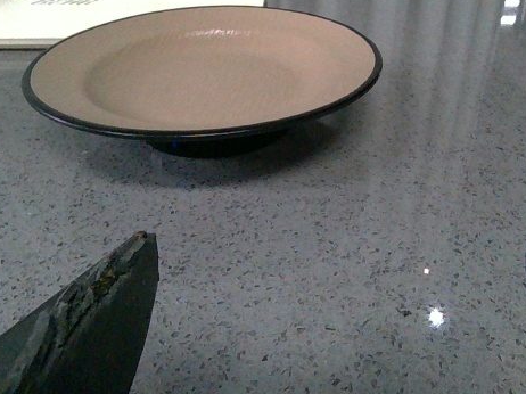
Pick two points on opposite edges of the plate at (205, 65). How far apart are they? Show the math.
Physical size ≈ 20.4 cm
Opposite edges: (23, 81), (376, 81)
Size in pixels = 376 - 23 = 353 px
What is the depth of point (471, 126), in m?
0.317
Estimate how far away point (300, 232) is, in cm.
21.9
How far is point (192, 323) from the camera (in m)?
0.174
